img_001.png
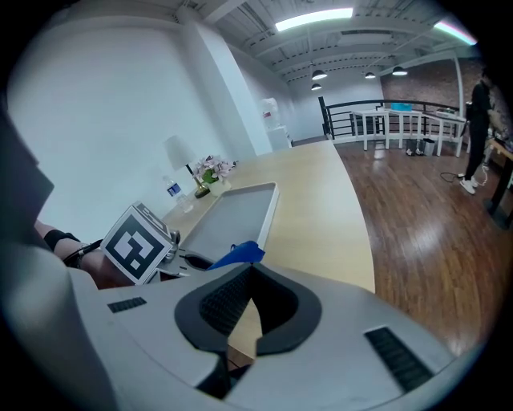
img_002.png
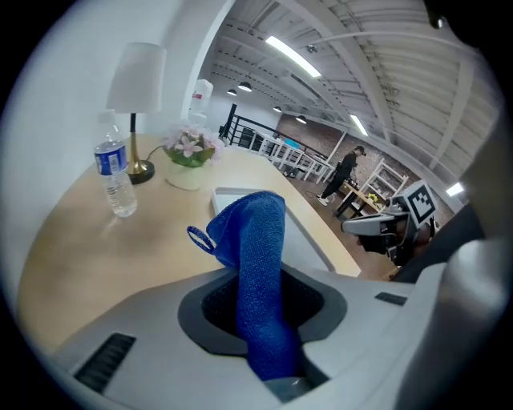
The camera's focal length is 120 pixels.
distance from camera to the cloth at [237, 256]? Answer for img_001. Approximately 18.9 cm
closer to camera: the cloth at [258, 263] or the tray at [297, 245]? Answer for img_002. The cloth
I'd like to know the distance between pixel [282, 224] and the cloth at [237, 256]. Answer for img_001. Approximately 15.2 cm
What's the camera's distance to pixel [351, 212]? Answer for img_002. Approximately 337.0 cm
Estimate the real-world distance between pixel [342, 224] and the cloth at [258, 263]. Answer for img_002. Approximately 22.0 cm
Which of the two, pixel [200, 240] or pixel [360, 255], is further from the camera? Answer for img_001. Pixel [200, 240]
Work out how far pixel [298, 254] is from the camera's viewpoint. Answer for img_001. Approximately 22.1 cm
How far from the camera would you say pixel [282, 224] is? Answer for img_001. Approximately 29.9 cm
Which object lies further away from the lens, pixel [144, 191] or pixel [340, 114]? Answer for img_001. Pixel [340, 114]
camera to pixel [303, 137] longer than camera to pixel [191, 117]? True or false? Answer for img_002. True
